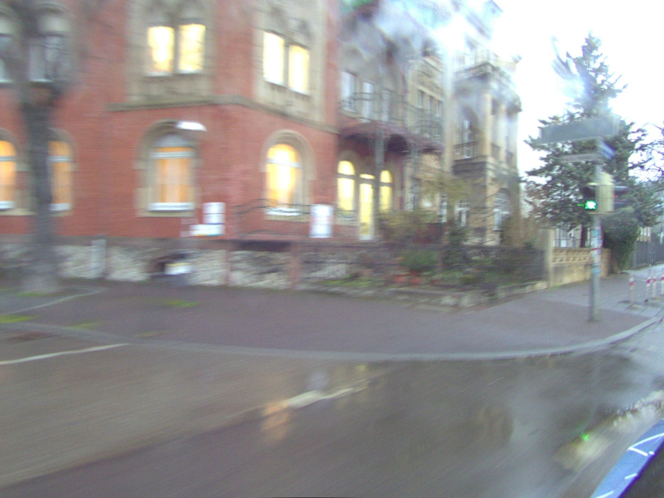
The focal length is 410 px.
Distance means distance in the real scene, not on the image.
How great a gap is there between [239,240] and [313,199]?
349cm

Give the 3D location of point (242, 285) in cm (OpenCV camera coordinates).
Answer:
(-252, 99, 1140)

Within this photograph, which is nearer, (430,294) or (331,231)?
(430,294)

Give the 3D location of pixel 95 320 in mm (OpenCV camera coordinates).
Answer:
(-4123, 1200, 6997)

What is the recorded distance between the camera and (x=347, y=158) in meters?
15.9

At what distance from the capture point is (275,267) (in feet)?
36.4

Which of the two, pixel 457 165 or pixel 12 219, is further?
pixel 457 165

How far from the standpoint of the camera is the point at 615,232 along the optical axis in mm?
23976

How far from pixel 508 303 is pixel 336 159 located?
7.80 meters

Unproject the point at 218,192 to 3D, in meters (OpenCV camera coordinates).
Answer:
(-3.27, -1.57, 11.72)

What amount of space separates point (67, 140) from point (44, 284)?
5.72 metres

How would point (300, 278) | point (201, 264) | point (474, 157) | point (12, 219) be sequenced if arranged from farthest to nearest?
1. point (474, 157)
2. point (12, 219)
3. point (201, 264)
4. point (300, 278)

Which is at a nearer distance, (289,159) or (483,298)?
(483,298)

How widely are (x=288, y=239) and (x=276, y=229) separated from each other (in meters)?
1.87

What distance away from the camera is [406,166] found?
1846 centimetres

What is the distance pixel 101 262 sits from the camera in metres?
12.5

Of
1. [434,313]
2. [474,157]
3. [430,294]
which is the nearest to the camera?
[434,313]

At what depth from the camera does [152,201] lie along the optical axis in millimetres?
12439

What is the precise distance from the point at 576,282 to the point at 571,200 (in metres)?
6.20

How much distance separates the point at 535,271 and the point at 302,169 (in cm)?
841

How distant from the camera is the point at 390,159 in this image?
1752cm

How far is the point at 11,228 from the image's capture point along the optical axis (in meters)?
13.0

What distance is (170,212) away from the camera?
12.0 meters
